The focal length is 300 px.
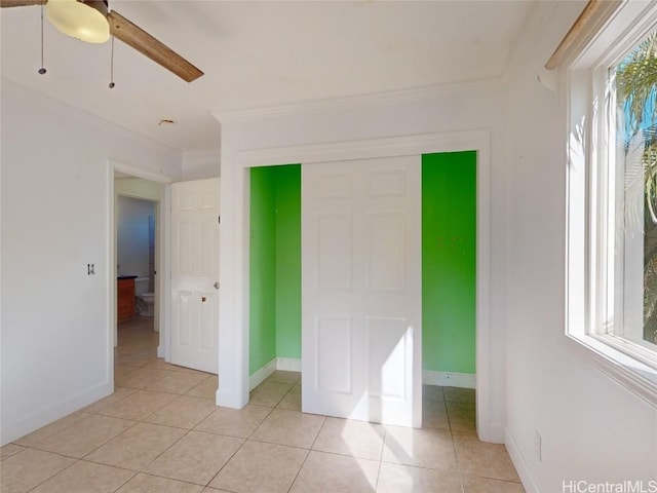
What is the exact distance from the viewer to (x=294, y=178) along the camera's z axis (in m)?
3.26

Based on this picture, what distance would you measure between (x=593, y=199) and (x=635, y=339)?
1.71ft

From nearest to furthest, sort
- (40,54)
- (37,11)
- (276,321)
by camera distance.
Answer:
(37,11), (40,54), (276,321)

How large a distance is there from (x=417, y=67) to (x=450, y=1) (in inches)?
20.8

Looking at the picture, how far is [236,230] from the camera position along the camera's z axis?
2.62m

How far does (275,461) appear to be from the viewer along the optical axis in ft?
6.20

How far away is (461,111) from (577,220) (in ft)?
4.12

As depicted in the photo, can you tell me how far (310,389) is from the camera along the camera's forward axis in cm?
248

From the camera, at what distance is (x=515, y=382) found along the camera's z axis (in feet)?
6.13

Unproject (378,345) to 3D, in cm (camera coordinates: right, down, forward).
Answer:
(38, 77, 234)

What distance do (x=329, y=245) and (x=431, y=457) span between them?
1.59 m

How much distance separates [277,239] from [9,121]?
2.22m

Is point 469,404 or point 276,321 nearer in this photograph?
point 469,404

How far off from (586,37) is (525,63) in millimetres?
690

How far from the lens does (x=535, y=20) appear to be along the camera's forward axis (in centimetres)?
146

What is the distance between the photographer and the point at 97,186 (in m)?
2.72

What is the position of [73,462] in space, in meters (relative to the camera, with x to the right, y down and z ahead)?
(-1.58, 1.34, 1.88)

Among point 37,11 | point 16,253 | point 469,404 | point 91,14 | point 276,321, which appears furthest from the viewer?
point 276,321

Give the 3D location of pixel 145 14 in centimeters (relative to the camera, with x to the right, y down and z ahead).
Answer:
(-92, -116, 151)

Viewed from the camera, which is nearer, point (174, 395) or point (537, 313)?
point (537, 313)

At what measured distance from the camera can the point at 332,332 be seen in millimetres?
2455

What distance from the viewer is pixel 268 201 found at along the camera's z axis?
3.16 meters

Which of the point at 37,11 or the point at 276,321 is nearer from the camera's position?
the point at 37,11
